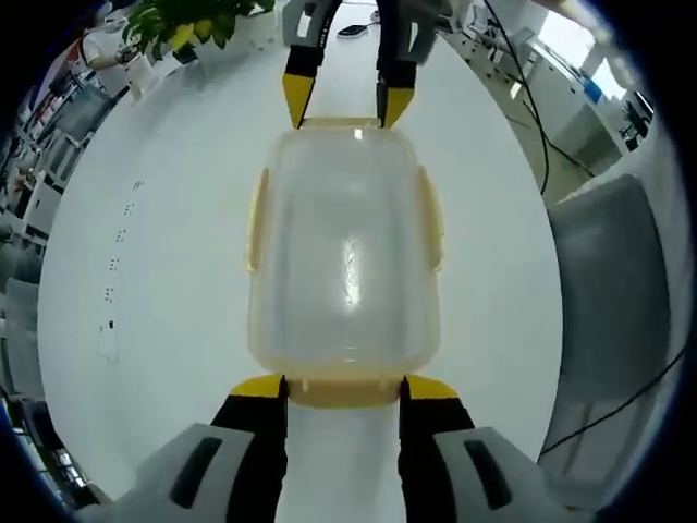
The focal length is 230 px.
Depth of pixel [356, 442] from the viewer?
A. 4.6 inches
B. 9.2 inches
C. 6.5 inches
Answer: C.
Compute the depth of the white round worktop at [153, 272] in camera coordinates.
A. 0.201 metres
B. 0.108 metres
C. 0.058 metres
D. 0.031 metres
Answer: A.
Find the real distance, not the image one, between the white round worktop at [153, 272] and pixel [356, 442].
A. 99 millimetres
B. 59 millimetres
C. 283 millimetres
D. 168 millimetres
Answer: C.
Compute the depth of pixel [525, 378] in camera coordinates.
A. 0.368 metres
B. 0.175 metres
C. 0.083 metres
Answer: B.
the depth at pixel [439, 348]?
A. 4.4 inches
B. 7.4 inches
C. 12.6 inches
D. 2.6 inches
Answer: B.
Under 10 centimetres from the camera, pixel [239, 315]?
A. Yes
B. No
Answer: B.
